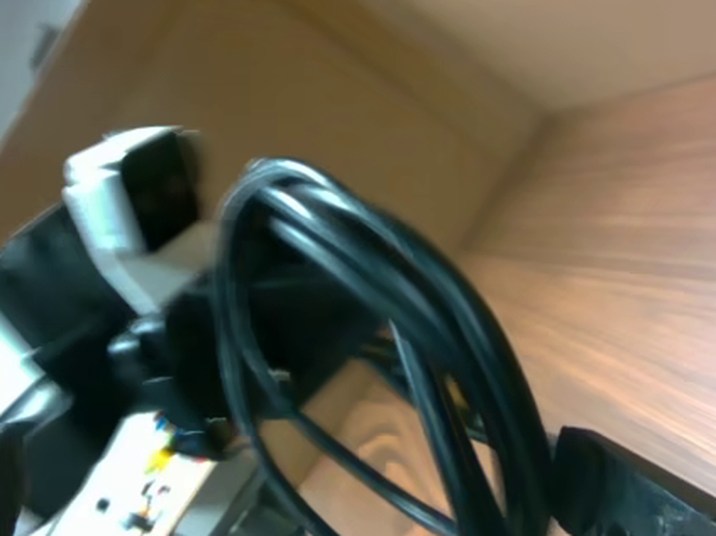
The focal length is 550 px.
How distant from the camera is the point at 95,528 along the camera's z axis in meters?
2.21

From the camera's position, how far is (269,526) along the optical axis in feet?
7.73

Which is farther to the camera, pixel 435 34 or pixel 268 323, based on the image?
pixel 435 34

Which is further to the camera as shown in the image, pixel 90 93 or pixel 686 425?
pixel 90 93

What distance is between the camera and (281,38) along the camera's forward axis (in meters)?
0.87

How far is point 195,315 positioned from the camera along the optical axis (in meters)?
0.21

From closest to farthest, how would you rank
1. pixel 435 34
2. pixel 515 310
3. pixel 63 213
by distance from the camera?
pixel 63 213, pixel 515 310, pixel 435 34

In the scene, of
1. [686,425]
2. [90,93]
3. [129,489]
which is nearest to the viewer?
[686,425]

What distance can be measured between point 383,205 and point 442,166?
4.76 inches

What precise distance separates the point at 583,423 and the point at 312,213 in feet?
1.65

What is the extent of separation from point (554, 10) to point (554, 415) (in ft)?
1.60

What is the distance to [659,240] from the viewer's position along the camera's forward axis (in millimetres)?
590

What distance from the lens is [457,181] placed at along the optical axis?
3.155 feet

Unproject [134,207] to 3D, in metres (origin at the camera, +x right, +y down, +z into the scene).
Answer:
(-0.086, -0.024, 0.203)

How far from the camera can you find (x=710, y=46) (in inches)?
24.50

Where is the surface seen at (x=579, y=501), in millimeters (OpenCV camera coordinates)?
(36, 38, 95)

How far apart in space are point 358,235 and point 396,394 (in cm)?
79.5

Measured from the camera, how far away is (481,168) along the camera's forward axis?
96.7 cm

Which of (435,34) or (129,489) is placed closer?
(435,34)

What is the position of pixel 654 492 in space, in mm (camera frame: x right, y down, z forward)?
(39, 30, 78)

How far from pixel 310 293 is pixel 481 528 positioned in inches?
4.08

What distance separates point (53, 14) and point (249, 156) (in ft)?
5.68

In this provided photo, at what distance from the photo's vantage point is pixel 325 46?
884 millimetres
